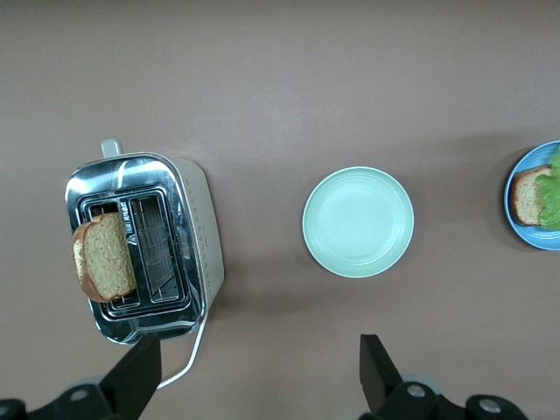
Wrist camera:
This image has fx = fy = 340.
To line the gripper up with the toast slice at pixel (x=101, y=257), it needs to move 21 cm left.
The straight-line distance between the gripper tips and the toaster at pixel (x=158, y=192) is 31 cm.
For the fingertips to be even with the toast slice at pixel (x=101, y=257), the arm must advance 25 cm.
